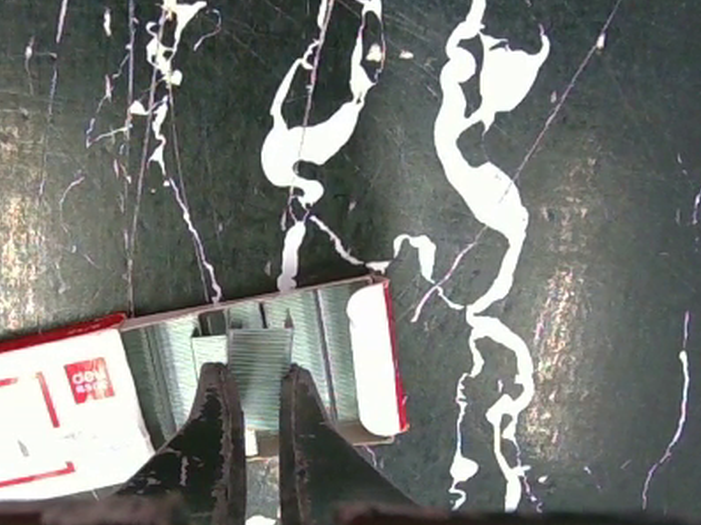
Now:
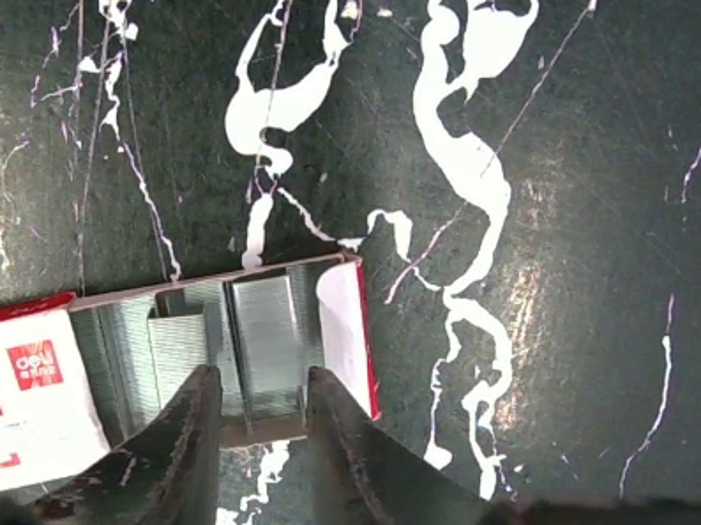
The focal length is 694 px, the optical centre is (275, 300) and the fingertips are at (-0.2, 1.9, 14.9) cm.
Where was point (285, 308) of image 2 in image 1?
[317, 327]
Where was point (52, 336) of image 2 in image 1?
[104, 354]
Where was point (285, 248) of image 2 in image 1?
[317, 271]
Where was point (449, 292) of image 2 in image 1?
[472, 311]
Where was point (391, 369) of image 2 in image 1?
[419, 384]
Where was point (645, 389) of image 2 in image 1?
[664, 403]
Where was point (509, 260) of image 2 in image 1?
[528, 280]
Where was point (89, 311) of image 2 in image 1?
[138, 331]
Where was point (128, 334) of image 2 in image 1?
[173, 352]
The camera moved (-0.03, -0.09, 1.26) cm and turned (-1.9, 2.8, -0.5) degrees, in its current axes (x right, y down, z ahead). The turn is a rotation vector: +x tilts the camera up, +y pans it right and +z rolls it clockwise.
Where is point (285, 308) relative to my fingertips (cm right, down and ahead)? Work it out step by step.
Match in image 1: (317, 327)
Lens distortion: small
Without the rotation = (317, 327) rotated by (1.9, -2.8, 0.5) degrees = (283, 304)
Shift in y = 304 − 308 = -4 px, too small to triangulate
Estimated depth ≈ 15.2 cm
Right of the camera = (x − centre x) × depth ÷ focal length = (285 − 275) × 15.2 ÷ 694 = 0.2 cm
Down from the camera = (y − centre y) × depth ÷ focal length = (308 − 300) × 15.2 ÷ 694 = 0.2 cm
From the fingertips = (right, down, depth) − fingertips = (0.2, 0.2, 15.2) − (-0.2, 1.9, 14.9) = (0.4, -1.7, 0.3) cm
If I closed now, would that point be between the fingertips? no
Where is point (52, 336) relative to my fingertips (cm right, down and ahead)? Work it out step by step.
Match in image 1: (104, 354)
Lens distortion: small
Without the rotation = (104, 354) rotated by (1.9, -2.8, 0.5) degrees = (68, 330)
Shift in x = 68 − 52 = 16 px
Pixels from centre = 68 − 275 = -207 px
Depth = (focal length × move right − pixels from centre × move ahead) ÷ shift = (694 × (-0.03) − (-207) × 1.26) ÷ 16 = (-20.82 − (-260.82)) ÷ 16 = 240 ÷ 16 = 15.0 cm
Right of the camera = (x − centre x) × depth ÷ focal length = (52 − 275) × 15.0 ÷ 694 = -4.8 cm
Down from the camera = (y − centre y) × depth ÷ focal length = (336 − 300) × 15.0 ÷ 694 = 0.8 cm
From the fingertips = (right, down, depth) − fingertips = (-4.8, 0.8, 15.0) − (-0.2, 1.9, 14.9) = (-4.6, -1.1, 0.1) cm
If I closed now, would that point be between the fingertips? maybe
